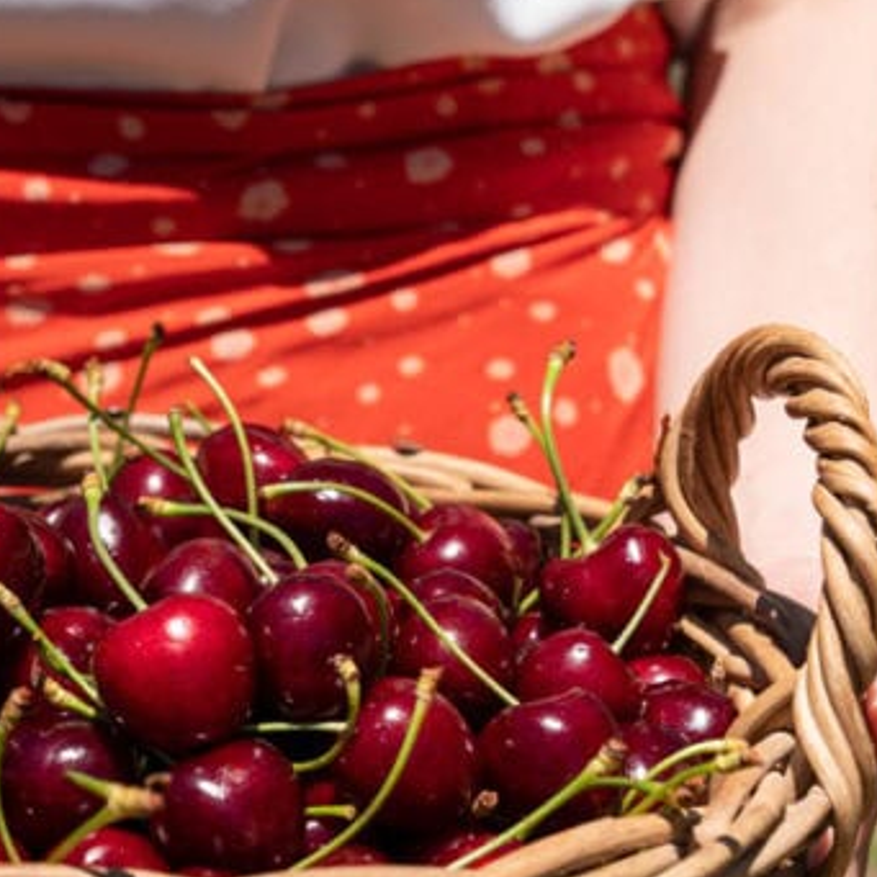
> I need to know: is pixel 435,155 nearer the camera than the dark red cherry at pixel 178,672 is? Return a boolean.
False
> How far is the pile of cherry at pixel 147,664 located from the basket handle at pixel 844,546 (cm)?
11.6
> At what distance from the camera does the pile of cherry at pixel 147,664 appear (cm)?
65.2
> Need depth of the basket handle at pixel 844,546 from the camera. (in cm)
62.1
